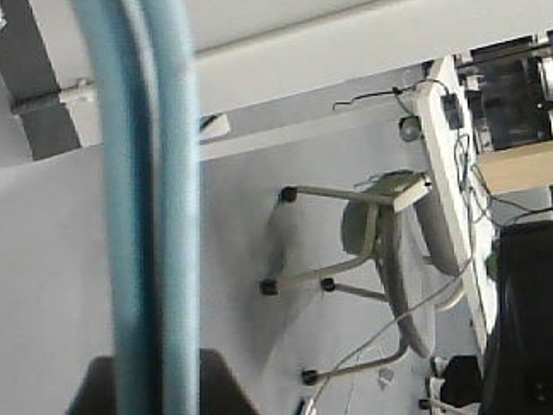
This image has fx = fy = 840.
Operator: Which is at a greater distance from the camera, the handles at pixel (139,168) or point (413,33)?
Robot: point (413,33)
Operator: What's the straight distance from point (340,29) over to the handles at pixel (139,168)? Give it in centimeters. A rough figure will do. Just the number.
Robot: 141
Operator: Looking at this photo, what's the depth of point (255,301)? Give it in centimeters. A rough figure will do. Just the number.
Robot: 272
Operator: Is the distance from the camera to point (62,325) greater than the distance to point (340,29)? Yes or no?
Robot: yes
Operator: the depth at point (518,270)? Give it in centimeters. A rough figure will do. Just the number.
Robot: 36
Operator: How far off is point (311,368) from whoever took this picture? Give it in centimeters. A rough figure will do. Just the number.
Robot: 306
